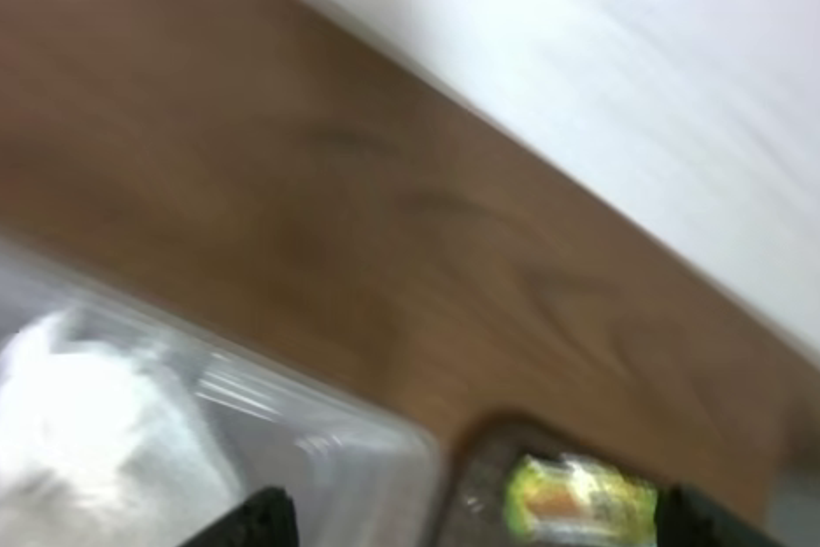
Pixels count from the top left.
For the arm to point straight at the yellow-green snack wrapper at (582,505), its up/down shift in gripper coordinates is 23.5 cm down.
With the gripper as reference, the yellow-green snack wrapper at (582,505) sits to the right.
